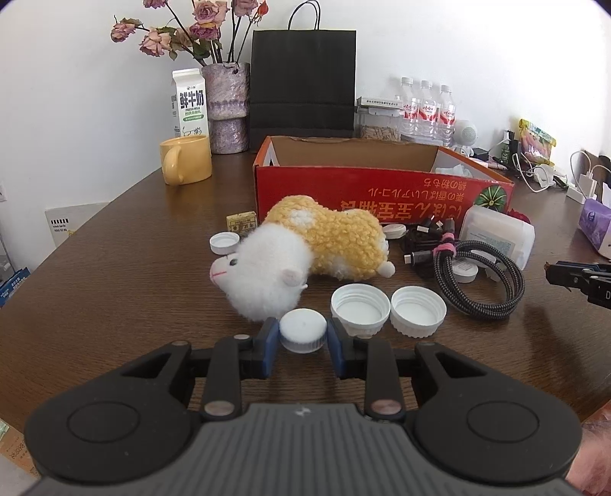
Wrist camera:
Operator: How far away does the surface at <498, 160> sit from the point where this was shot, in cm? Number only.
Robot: 74.2
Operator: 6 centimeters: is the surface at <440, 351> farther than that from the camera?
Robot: Yes
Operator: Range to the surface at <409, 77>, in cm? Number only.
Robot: 66.2
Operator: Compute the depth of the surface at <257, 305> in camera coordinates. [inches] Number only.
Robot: 6.5
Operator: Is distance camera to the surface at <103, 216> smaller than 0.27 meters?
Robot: No
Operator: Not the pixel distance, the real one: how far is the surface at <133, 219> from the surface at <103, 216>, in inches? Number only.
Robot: 2.9
